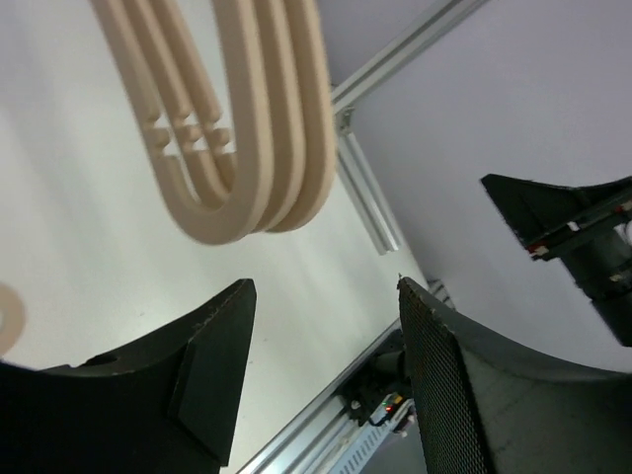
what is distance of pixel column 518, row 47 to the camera 653 millimeters.
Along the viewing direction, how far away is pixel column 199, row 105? 178 millimeters.
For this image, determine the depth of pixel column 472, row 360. 74 millimeters.
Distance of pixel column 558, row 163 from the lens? 672 millimeters.
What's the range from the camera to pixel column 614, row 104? 597 millimeters.
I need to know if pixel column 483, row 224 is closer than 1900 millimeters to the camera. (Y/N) Y.
